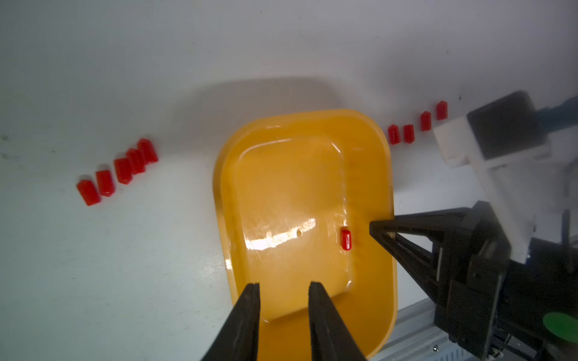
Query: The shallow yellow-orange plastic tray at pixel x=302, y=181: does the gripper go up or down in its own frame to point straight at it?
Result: down
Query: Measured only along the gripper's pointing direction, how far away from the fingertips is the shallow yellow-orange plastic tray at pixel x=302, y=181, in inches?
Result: roughly 6.1 inches
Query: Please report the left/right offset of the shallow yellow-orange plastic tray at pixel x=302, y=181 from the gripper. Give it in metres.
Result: 0.018 metres right
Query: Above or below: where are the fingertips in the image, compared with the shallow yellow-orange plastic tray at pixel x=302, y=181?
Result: below
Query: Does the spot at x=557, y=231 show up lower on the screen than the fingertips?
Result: no
